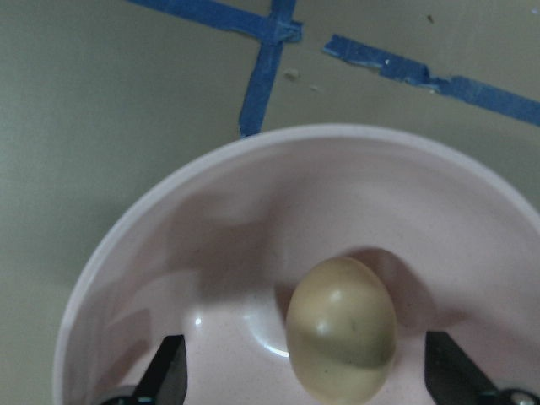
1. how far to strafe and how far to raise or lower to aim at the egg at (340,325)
right: 1.1 centimetres, up: 1.8 centimetres
